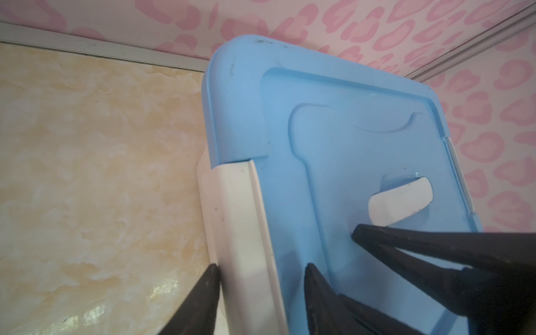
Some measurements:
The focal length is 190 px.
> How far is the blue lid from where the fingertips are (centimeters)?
10.8 centimetres
